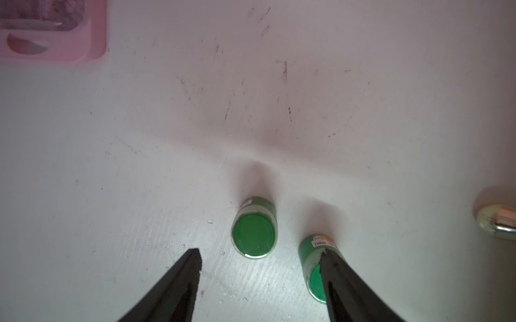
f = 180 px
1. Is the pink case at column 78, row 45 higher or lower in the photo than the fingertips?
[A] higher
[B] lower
[A] higher
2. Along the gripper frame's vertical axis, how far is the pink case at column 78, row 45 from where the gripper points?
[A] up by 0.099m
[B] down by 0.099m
[A] up by 0.099m
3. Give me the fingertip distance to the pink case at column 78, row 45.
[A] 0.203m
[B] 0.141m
[A] 0.203m
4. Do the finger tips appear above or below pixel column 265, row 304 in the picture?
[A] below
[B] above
[B] above
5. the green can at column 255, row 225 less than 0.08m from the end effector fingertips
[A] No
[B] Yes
[B] Yes
